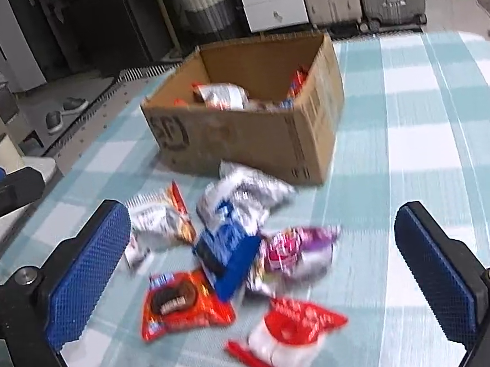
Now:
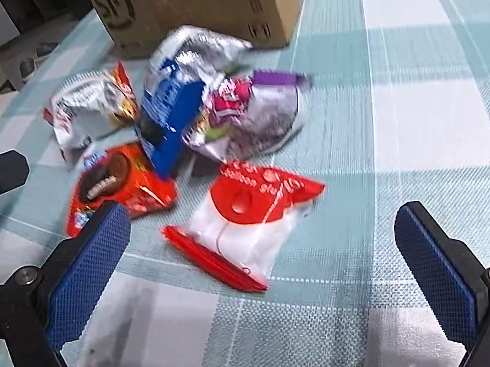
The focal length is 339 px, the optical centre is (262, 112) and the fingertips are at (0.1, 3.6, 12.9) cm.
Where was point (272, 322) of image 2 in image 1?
out of view
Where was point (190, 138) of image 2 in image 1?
[252, 284]
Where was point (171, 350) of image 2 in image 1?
out of view
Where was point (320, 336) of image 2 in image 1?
out of view
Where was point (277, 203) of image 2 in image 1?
[314, 333]
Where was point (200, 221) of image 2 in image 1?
[257, 341]
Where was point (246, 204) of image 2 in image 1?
[291, 332]
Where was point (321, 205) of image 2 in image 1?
[344, 331]
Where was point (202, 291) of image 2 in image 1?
out of view
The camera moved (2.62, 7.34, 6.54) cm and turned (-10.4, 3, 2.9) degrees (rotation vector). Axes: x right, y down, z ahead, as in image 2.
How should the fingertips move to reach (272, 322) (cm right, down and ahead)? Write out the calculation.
Same point in image 1: out of view, so can't triangulate
Depth ≈ 14.8 cm
Right of the camera ≈ 0.5 cm
Down from the camera ≈ 10.6 cm
Offset = (right, down, depth) - fingertips = (0.5, 10.6, 14.8) - (0.1, 3.6, 12.9) = (0.4, 7.0, 1.9) cm
Would closing now pinch that exact spot? no
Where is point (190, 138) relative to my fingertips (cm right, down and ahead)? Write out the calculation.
Same point in image 1: (252, 284)
Lens distortion: too large to triangulate
Depth ≈ 20.0 cm
Right of the camera = (x - centre x) · depth / focal length = (190 - 262) · 20.0 / 339 = -4.2 cm
Down from the camera = (y - centre y) · depth / focal length = (138 - 112) · 20.0 / 339 = 1.5 cm
Offset = (right, down, depth) - fingertips = (-4.2, 1.5, 20.0) - (0.1, 3.6, 12.9) = (-4.3, -2.1, 7.1) cm
Would closing now pinch that exact spot? no
